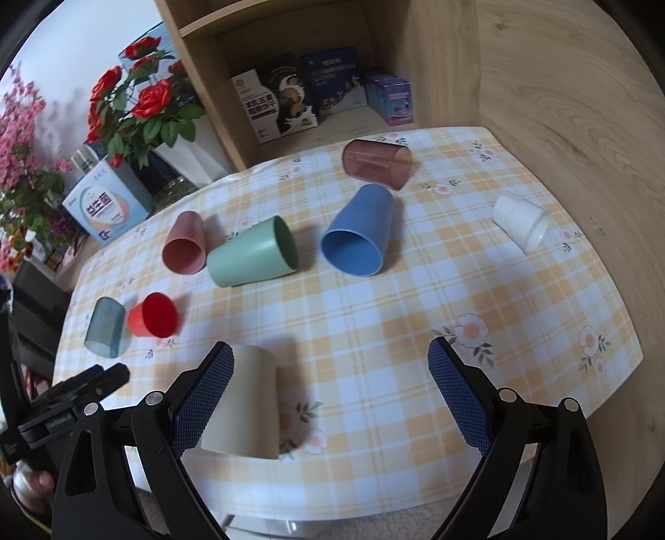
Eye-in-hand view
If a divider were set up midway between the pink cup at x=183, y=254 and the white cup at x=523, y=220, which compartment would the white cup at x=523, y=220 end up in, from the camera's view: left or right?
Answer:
Right.
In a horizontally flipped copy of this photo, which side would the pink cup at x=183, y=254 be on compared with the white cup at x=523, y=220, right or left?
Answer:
Right.
